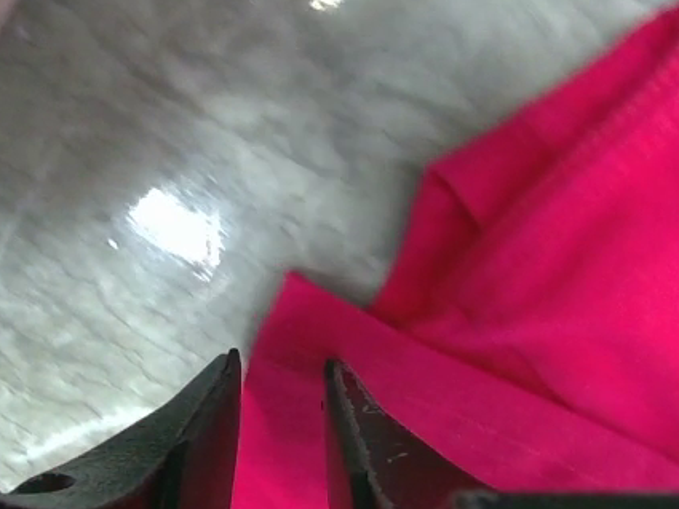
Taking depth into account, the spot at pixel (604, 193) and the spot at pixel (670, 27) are 3.5 cm apart.
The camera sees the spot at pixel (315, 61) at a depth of 13.9 cm.
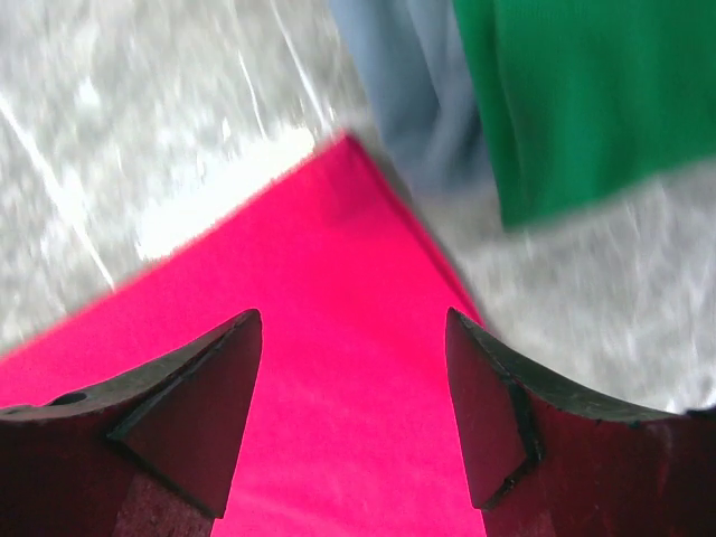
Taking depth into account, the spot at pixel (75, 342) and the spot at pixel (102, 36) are 14.0 cm apart.
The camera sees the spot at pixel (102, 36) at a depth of 15.3 cm.
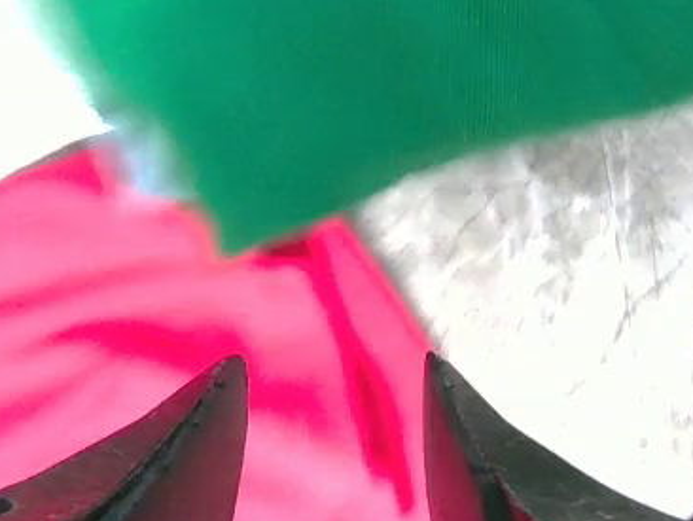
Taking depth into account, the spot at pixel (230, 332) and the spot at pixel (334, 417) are 3.9 cm apart.
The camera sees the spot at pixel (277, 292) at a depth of 19.4 cm.
